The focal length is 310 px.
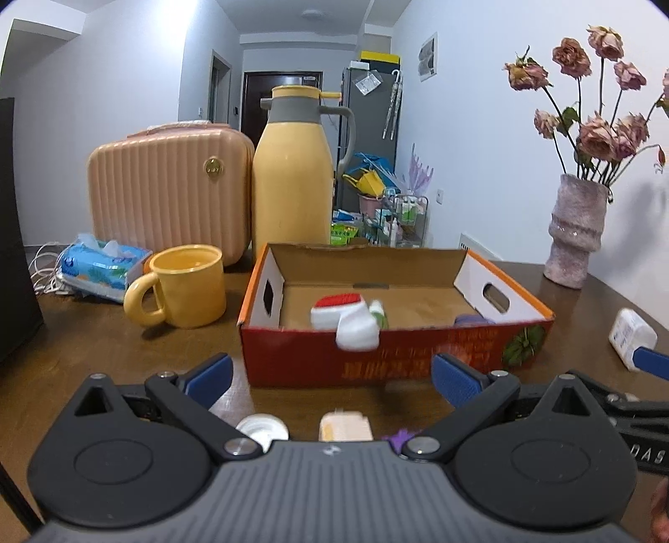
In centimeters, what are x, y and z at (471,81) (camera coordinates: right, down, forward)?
(74.1, -106.2, 131.7)

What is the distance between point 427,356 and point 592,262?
768 mm

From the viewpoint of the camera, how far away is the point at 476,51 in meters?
1.188

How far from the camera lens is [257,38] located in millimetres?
3428

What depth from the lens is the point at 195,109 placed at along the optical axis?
2.540 meters

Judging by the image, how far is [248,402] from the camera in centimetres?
25.9

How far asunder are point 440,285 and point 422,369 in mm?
254

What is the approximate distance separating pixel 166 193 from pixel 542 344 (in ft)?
1.871

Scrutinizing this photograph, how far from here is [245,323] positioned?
0.830 feet

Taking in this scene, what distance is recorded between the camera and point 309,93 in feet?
1.422

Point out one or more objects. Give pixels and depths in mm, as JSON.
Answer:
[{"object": "flask", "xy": [293, 176], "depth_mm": 461}, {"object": "box", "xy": [393, 359], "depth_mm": 273}, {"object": "tan block", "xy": [345, 425], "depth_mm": 197}, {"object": "table", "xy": [105, 355], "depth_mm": 284}, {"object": "tissue pack", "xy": [103, 267], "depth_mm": 360}, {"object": "case", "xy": [167, 192], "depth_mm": 440}]

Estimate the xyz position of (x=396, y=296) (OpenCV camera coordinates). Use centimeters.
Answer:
(9.6, 2.7, 46.9)

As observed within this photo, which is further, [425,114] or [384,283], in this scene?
[425,114]

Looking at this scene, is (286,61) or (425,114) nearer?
(425,114)

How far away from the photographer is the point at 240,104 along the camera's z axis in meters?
4.027

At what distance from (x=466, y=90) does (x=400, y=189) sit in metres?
1.038

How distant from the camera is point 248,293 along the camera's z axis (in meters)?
0.295

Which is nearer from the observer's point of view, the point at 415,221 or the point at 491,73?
the point at 491,73
